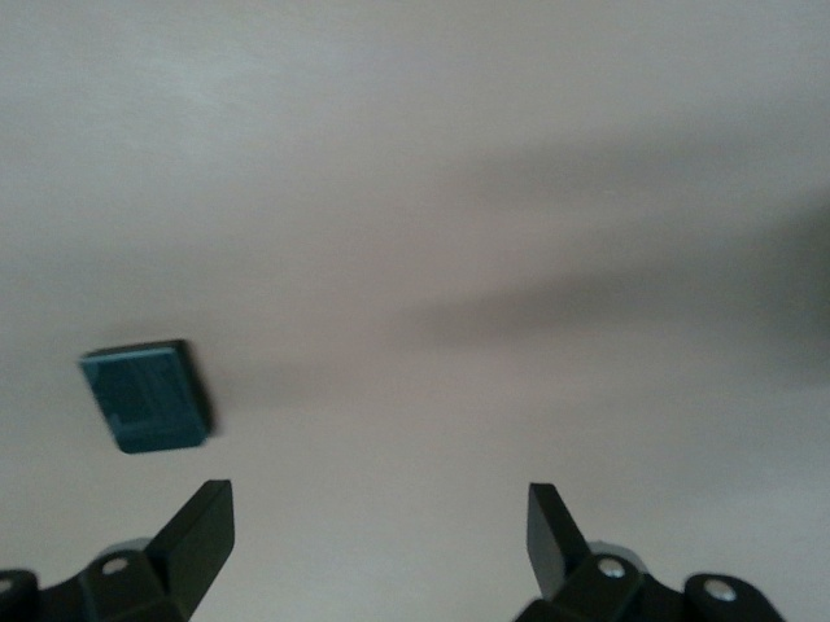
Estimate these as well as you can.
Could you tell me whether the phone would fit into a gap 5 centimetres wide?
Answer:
nope
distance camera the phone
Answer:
36.1 centimetres
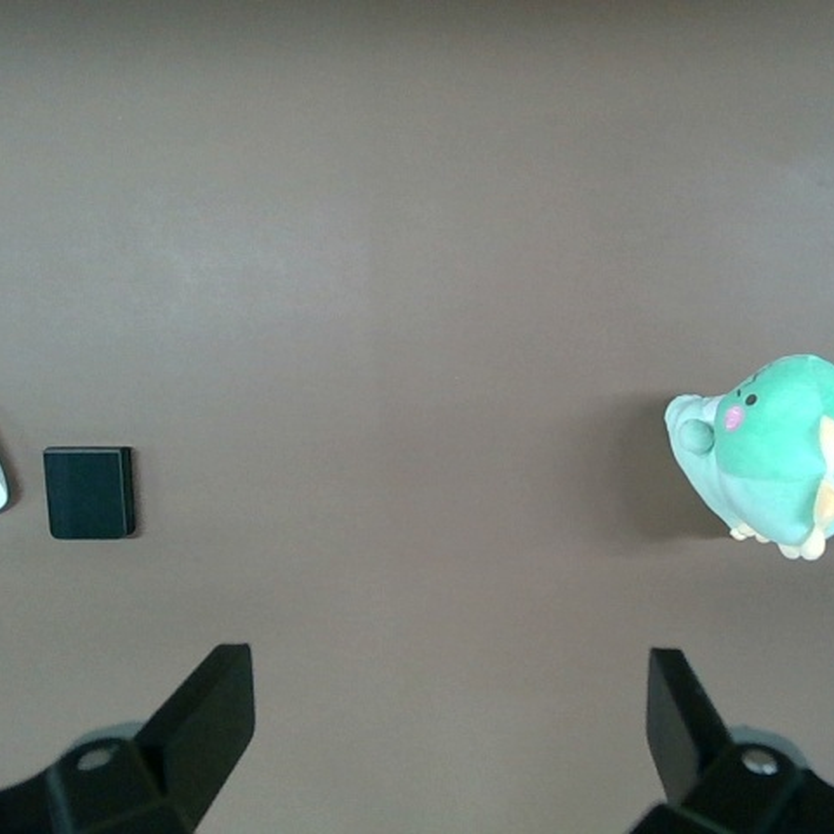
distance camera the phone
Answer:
60.5 centimetres
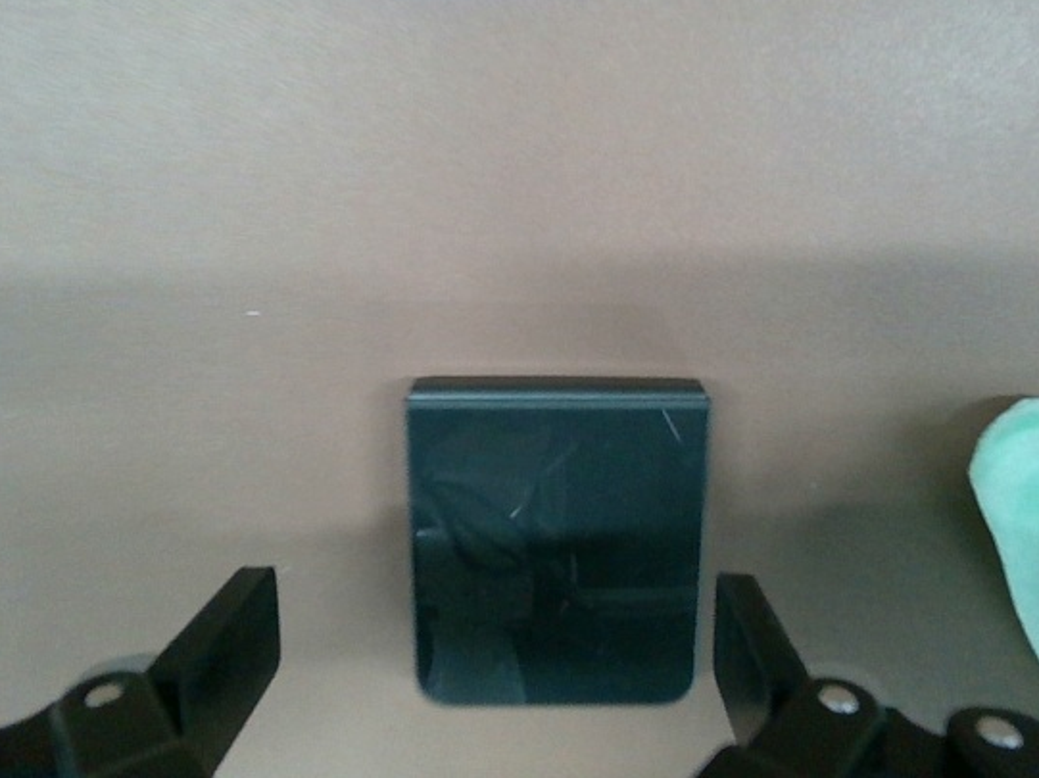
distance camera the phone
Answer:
17.7 centimetres
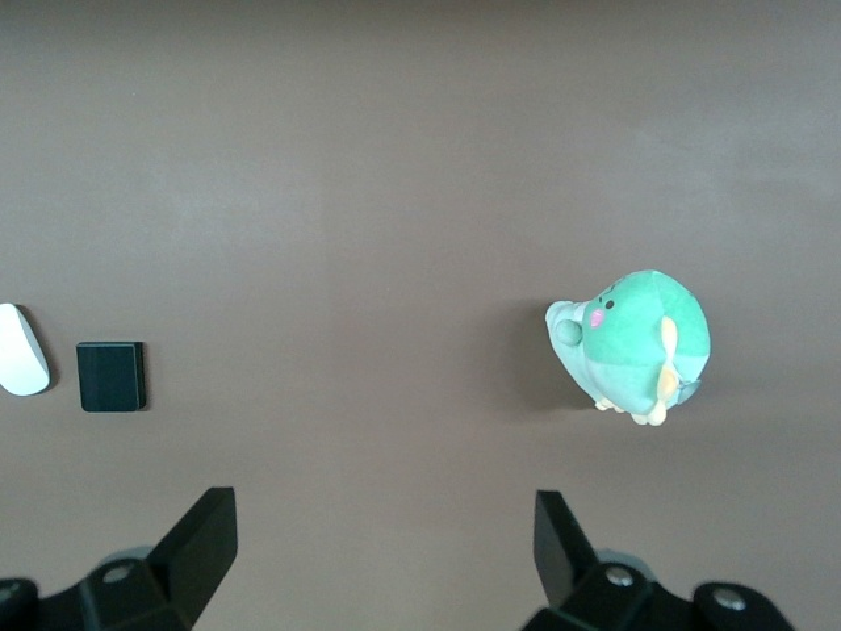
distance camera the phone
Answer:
60.6 centimetres
